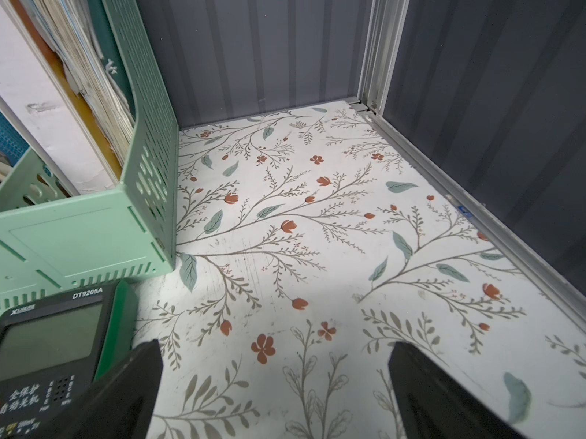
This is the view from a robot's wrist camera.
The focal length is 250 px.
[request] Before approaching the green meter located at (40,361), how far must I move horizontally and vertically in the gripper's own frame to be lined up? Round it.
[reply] You'd move 16 centimeters left and 6 centimeters down.
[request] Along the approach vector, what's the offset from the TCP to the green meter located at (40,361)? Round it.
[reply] 4 centimeters along the approach axis.
